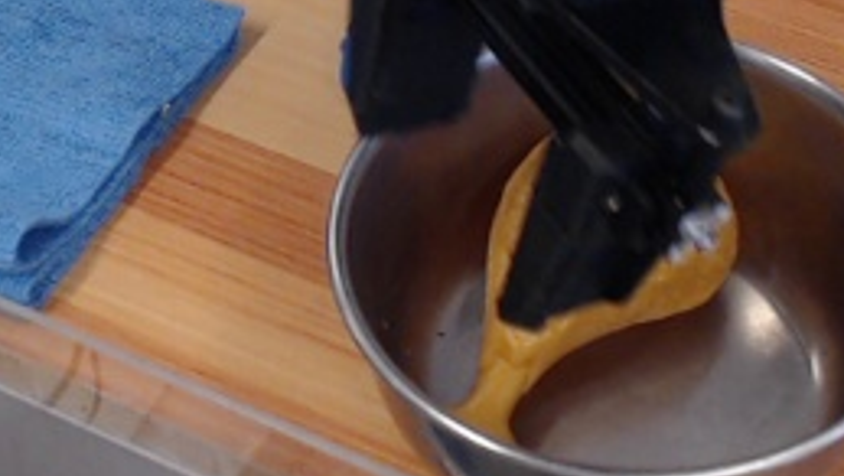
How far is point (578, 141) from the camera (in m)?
0.326
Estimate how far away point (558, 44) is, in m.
0.347
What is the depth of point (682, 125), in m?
0.325
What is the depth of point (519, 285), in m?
0.353
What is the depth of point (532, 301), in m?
0.350
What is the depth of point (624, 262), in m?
0.361
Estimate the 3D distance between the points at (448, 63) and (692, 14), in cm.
7.3
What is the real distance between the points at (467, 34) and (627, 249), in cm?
5.7
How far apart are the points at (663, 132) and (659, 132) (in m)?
0.001
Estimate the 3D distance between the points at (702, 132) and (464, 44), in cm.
8.8
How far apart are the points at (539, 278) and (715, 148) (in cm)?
4.6
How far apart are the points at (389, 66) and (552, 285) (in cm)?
6.2
